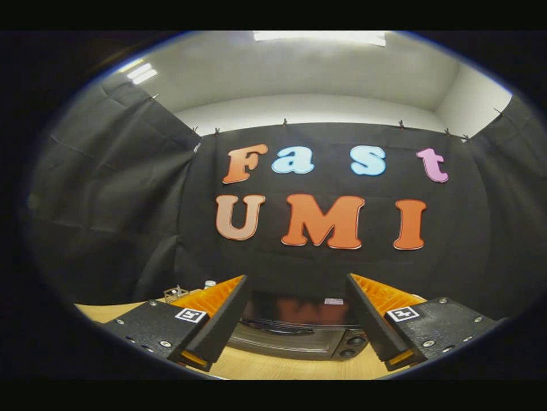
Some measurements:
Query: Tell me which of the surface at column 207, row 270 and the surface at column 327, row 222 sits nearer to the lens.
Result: surface at column 327, row 222
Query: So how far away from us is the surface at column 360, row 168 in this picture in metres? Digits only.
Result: 0.783
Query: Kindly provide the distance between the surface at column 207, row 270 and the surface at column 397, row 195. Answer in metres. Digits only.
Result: 1.045
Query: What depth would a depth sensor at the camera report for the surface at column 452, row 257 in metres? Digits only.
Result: 0.530
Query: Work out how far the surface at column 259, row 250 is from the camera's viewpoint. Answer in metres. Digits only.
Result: 0.839
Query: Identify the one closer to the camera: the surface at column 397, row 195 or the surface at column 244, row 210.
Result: surface at column 397, row 195
